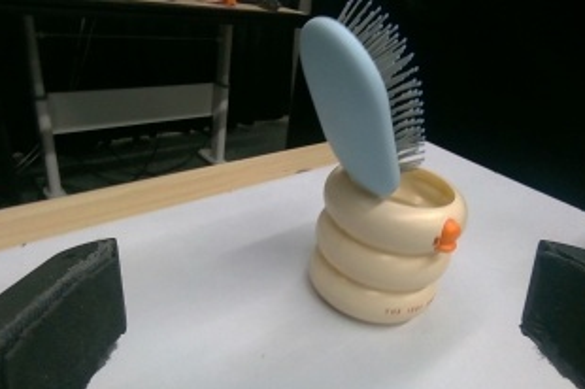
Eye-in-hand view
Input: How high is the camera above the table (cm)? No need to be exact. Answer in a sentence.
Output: The camera is at 22 cm.
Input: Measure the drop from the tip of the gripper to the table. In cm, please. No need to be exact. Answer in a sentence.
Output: The drop is 15 cm.
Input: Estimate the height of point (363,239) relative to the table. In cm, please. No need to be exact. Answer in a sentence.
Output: Its height is 7 cm.
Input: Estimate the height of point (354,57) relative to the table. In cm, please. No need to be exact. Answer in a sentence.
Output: Its height is 19 cm.
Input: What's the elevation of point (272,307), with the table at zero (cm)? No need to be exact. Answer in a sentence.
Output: It's 0 cm up.
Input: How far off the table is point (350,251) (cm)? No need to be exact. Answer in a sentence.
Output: It's 6 cm up.
